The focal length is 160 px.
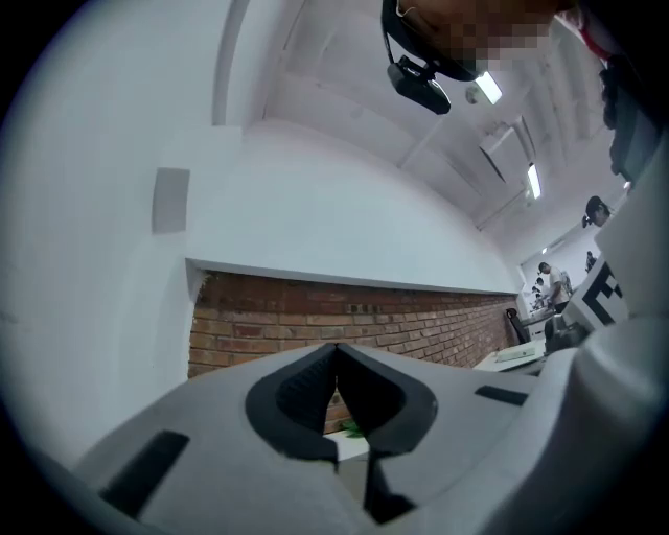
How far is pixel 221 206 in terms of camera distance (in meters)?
0.58

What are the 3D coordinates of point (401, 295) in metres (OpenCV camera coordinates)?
(0.438, 0.193, 0.994)

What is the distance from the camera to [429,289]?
1.00 metres

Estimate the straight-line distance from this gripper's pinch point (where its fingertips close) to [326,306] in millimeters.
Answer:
658

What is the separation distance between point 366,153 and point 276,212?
163.1 cm

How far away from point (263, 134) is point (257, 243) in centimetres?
112.8

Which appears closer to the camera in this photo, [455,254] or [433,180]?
[455,254]

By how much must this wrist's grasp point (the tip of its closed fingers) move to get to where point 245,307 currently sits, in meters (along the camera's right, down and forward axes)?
(-0.388, 0.120, 0.484)

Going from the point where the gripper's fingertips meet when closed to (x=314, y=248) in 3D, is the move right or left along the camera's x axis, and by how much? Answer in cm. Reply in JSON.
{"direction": "left", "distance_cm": 10.6}

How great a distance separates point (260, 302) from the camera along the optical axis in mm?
631

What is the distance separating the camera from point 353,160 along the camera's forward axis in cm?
136.7

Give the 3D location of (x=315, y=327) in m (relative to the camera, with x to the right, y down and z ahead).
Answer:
(-0.095, 0.277, 0.680)

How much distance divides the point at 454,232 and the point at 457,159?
4.275 feet

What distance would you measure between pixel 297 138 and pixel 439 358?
82.77 inches

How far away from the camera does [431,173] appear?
2.04 metres

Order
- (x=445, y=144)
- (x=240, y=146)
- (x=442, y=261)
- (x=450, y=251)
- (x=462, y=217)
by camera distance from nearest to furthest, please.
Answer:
(x=240, y=146)
(x=442, y=261)
(x=450, y=251)
(x=445, y=144)
(x=462, y=217)

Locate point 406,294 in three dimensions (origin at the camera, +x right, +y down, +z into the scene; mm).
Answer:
(477, 190, 1014)

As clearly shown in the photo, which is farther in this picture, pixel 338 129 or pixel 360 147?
pixel 360 147

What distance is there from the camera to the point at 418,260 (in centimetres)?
99.6

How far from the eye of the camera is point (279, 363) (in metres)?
0.08

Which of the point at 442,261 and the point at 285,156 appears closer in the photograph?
the point at 285,156

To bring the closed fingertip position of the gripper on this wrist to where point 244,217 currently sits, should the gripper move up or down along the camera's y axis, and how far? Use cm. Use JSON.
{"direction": "up", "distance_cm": 26.4}

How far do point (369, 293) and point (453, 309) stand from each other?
3.013 ft

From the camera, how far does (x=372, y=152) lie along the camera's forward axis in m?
1.74

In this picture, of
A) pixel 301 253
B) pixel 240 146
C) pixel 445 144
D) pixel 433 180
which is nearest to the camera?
pixel 301 253

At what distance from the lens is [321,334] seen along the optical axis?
673mm

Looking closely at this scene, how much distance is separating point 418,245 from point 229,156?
1340 mm
